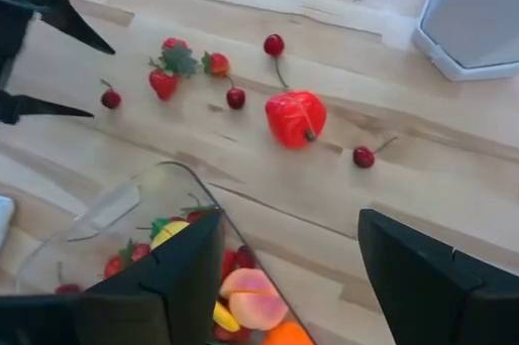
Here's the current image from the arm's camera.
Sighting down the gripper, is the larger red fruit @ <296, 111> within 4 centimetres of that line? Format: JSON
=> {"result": true}
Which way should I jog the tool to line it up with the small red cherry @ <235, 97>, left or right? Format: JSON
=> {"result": "left"}
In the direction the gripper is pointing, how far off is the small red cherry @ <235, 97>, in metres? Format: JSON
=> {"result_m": 0.273}
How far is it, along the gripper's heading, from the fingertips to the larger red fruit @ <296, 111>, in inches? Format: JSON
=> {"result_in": 8.7}
